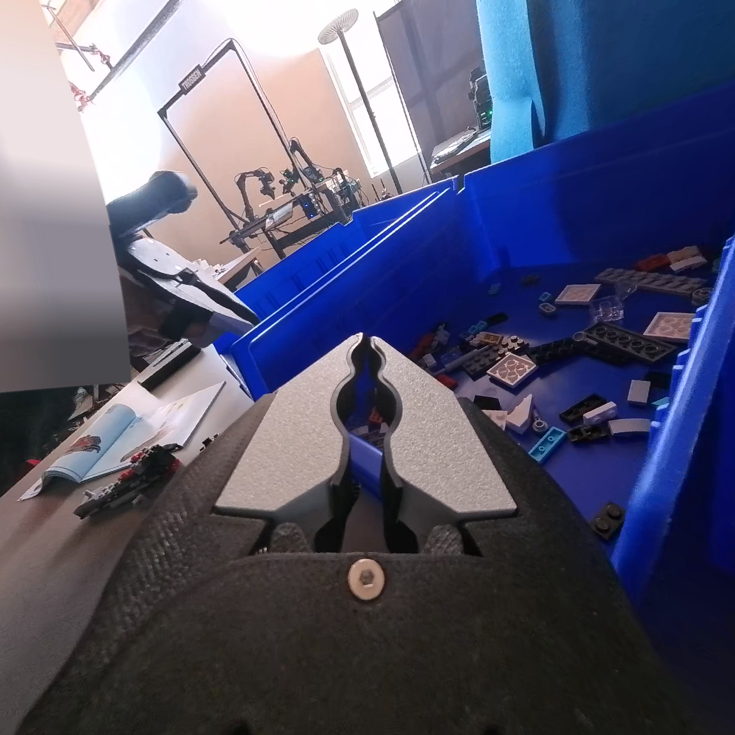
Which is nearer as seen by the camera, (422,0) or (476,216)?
(476,216)

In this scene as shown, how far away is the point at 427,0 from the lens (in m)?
2.448

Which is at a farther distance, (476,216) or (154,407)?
(154,407)

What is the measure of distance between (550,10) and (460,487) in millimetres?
324

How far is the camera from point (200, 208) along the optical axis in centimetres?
381.4

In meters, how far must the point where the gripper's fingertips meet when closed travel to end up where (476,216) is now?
0.247

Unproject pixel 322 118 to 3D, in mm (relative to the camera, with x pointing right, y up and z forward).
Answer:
(-471, 2607, 3228)

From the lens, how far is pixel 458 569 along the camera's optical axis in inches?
2.06

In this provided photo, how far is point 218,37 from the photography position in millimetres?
2934

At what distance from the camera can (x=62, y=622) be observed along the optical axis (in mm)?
239

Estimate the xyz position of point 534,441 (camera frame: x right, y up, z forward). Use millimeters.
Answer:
(95, -42, 175)

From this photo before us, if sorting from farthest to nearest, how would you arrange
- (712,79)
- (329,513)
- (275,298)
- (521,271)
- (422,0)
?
1. (422,0)
2. (275,298)
3. (521,271)
4. (712,79)
5. (329,513)

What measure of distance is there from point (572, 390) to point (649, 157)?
17.6cm

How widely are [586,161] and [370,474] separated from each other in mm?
284

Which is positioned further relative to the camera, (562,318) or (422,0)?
(422,0)

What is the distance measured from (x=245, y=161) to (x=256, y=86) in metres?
1.236

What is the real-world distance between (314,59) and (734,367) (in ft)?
13.713

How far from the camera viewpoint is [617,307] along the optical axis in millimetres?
212

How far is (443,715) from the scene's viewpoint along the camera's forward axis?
38mm

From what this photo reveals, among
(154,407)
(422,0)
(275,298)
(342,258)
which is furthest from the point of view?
(422,0)

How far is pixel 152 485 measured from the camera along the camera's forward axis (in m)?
0.335

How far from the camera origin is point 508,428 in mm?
188

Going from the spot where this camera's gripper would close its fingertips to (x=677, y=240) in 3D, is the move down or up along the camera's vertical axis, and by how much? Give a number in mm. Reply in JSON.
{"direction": "up", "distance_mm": 80}

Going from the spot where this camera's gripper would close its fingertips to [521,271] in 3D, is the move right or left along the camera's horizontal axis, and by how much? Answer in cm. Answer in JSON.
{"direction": "right", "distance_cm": 16.0}

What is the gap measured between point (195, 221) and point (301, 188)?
1856 millimetres

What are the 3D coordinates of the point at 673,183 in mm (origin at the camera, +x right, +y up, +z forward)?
(211, 127, 213)

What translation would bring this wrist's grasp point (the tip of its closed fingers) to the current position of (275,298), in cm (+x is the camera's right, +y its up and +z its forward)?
(-13.0, 8.4, 28.5)
